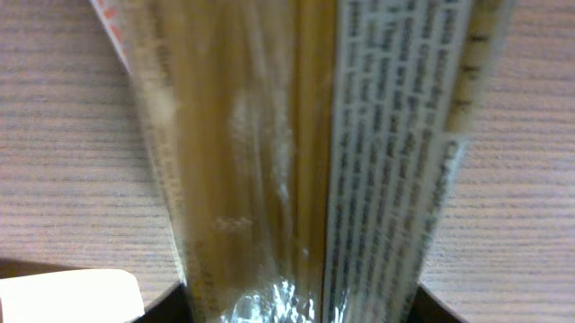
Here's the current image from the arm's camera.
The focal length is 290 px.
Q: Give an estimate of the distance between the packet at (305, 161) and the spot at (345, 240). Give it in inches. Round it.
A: 1 inch
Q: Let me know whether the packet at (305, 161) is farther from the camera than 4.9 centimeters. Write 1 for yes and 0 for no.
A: 1
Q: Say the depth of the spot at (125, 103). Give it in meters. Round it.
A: 0.08 meters
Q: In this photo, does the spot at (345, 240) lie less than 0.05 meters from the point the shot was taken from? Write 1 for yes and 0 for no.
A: 0
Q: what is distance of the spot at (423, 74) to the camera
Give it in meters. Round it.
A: 0.07 meters
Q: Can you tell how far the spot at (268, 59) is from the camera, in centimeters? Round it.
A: 7 centimeters
